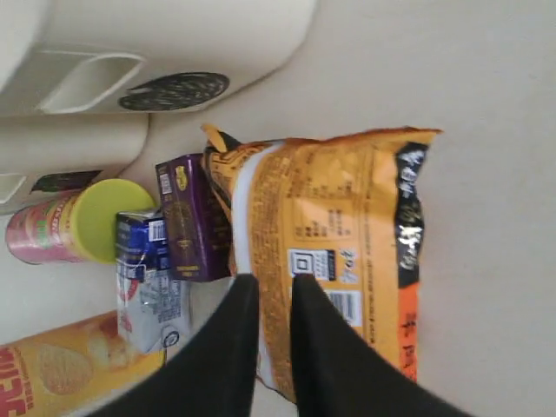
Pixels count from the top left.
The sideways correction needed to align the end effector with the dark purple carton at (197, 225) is 2.0 inches to the left.
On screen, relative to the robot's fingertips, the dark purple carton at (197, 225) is higher.
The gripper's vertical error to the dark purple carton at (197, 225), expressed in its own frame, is 2.0 inches down.
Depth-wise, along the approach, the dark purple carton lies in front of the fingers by 6.2 inches.
